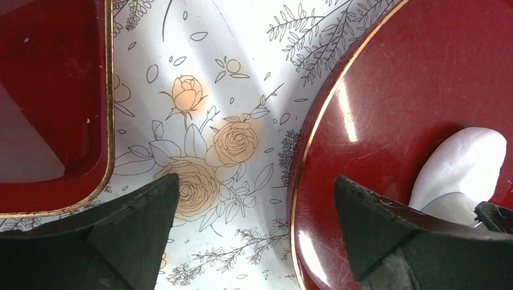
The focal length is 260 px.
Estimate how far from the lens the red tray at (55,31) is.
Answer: 115 millimeters or so.
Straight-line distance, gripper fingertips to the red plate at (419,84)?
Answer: I estimate 137 millimeters.
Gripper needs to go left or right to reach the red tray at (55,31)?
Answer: Going by the photo, left.
